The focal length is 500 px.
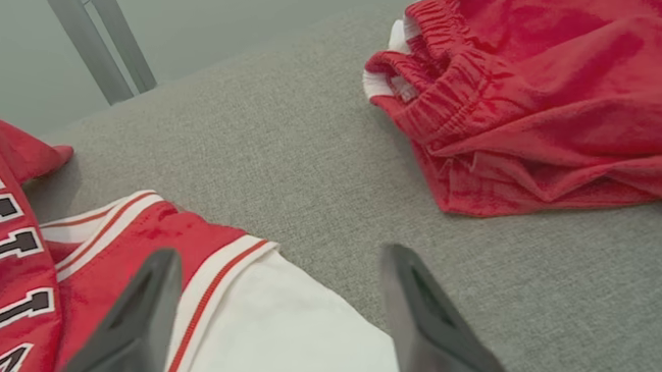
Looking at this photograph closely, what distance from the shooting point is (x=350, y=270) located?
0.21 m

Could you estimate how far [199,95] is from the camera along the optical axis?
366mm

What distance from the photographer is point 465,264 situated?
0.652ft

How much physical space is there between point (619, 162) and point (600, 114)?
0.02 metres

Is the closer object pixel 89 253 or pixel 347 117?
pixel 89 253

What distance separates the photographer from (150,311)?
8.3 centimetres

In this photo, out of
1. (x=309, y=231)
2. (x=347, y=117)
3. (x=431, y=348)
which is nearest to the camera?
(x=431, y=348)

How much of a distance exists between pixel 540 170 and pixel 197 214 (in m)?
0.15

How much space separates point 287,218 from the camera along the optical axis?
23.6 centimetres

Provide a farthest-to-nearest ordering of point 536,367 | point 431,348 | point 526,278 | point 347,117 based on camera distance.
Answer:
point 347,117
point 526,278
point 536,367
point 431,348

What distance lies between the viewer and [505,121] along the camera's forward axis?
19.6cm

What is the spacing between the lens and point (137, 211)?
240 millimetres

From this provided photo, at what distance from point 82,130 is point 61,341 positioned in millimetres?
229

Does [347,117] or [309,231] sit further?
[347,117]

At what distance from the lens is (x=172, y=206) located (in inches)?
9.70

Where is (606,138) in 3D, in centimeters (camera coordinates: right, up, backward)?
(9.9, 1.7, -19.7)

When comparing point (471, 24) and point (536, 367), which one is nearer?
point (536, 367)

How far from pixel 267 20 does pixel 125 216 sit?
0.53 m

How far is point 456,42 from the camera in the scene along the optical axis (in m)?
0.26

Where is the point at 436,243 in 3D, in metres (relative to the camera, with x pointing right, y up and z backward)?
(0.042, -0.023, -0.209)

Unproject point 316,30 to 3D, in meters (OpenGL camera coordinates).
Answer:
(-0.013, 0.126, -0.418)

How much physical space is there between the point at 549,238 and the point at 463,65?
0.240 ft

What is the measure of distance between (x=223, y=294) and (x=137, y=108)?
24.1 centimetres
